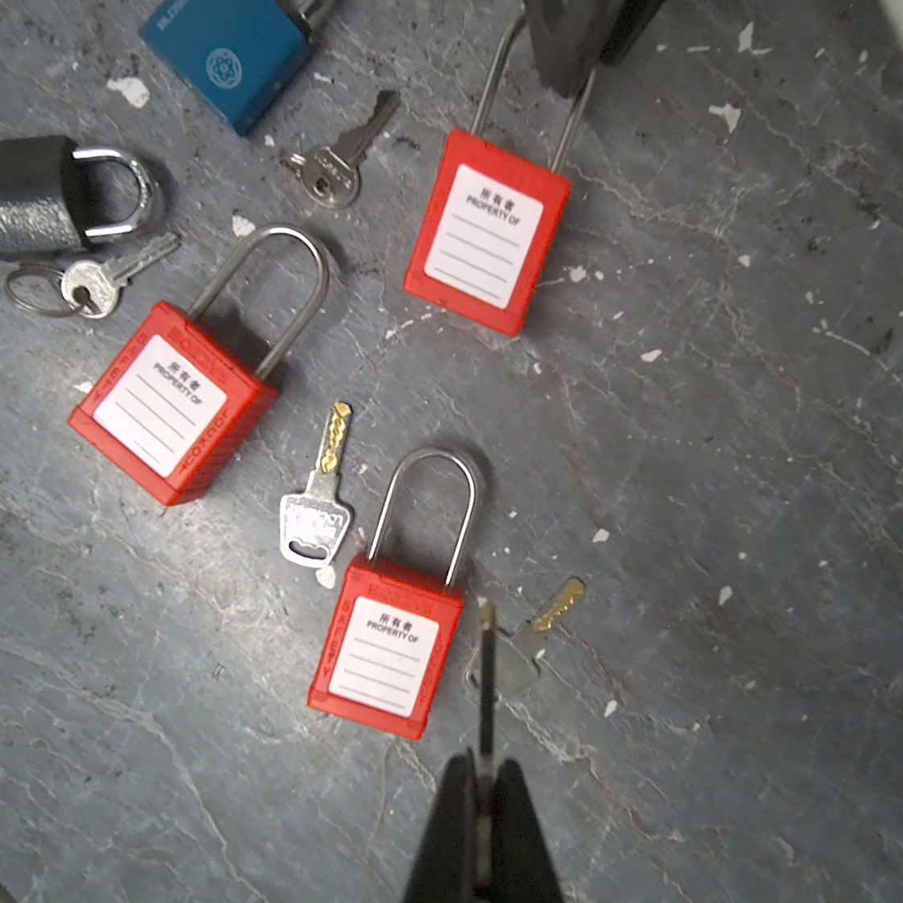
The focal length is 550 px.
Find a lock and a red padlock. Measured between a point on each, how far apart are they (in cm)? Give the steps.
Lock: at (400, 608), depth ~ 17.1 cm
Red padlock: at (497, 201), depth ~ 16.4 cm
Difference in the image plane ~ 12.0 cm
Depth difference = 17.1 - 16.4 = 0.7 cm
Straight-line distance = sqrt(difference in the image plane**2 + depth difference**2) = sqrt(12.0**2 + 0.7**2) = 12.0 cm
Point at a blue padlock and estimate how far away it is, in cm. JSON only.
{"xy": [233, 42], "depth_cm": 16.4}
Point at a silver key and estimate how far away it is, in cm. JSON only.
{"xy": [92, 281], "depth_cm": 17.6}
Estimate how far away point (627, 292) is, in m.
0.19
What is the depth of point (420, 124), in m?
0.18
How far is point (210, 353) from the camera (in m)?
0.16
